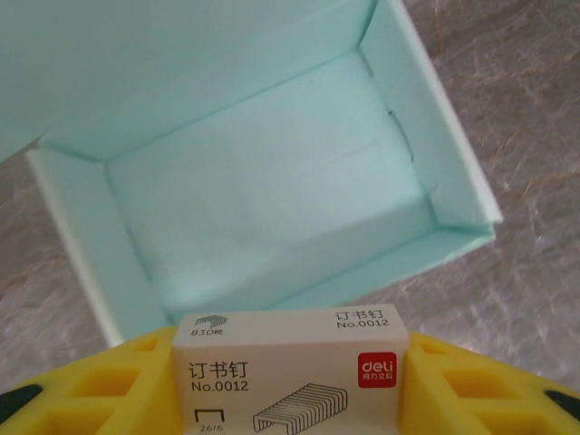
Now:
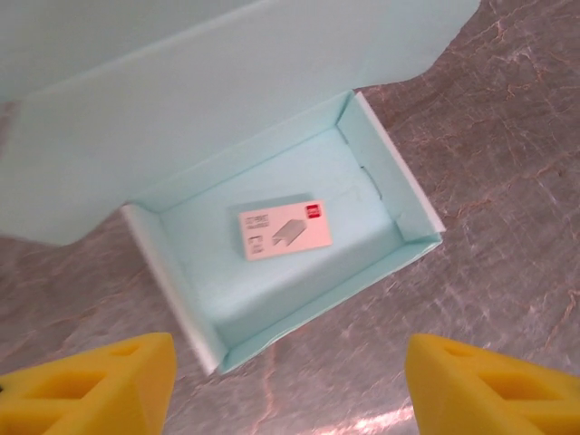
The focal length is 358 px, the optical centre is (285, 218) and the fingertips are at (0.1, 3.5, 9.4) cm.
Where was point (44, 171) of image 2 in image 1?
out of view
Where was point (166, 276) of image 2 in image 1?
[83, 253]
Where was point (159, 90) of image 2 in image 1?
out of view
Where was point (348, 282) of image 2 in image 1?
[349, 274]
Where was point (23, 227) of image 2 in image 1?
out of view
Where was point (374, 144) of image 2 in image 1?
[409, 80]
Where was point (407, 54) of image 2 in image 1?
out of view
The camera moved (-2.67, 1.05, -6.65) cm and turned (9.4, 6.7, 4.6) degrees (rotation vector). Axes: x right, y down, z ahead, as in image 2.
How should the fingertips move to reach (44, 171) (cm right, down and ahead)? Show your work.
Same point in image 1: out of view, so can't triangulate
Estimated depth ≈ 11.9 cm
Right of the camera = (x - centre x) · depth / focal length = (44 - 285) · 11.9 / 358 = -8.0 cm
Down from the camera = (y - centre y) · depth / focal length = (171 - 218) · 11.9 / 358 = -1.6 cm
Offset = (right, down, depth) - fingertips = (-8.0, -1.6, 11.9) - (0.1, 3.5, 9.4) = (-8.1, -5.1, 2.5) cm
Is that point where the fingertips would close? no
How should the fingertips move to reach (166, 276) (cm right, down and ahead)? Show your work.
Same point in image 1: (83, 253)
Lens distortion: small
Corrected for the turn = (83, 253) rotated by (-9.4, -6.7, -4.6) degrees = (21, 339)
Parallax in x = 21 - 166 = -145 px
Pixels from centre = 21 - 285 = -264 px
Depth = (focal length · move right - pixels from centre · move ahead) / parallax = (358 · (-2.67) - (-264) · (-6.65)) / (-145) = (-955.86 - 1755.6) / (-145) = -2711.46 / (-145) = 18.7 cm
Right of the camera = (x - centre x) · depth / focal length = (166 - 285) · 18.7 / 358 = -6.2 cm
Down from the camera = (y - centre y) · depth / focal length = (276 - 218) · 18.7 / 358 = 3.0 cm
Offset = (right, down, depth) - fingertips = (-6.2, 3.0, 18.7) - (0.1, 3.5, 9.4) = (-6.3, -0.5, 9.3) cm
Is that point where the fingertips would close? no
